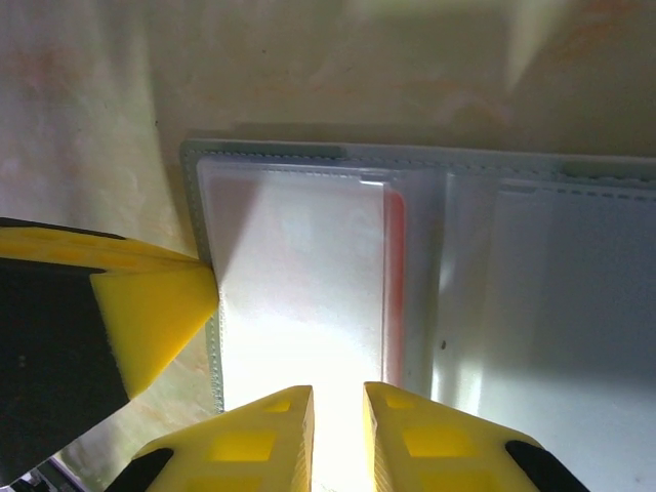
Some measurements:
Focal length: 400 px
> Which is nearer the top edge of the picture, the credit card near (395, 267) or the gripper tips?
the credit card near (395, 267)
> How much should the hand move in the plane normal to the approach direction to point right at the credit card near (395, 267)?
right by 12 millimetres, then up by 33 millimetres
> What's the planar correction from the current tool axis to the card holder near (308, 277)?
left by 7 millimetres, then up by 23 millimetres
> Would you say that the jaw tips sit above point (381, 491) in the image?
yes
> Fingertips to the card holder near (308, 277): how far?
approximately 31 millimetres
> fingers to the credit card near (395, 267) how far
approximately 35 millimetres
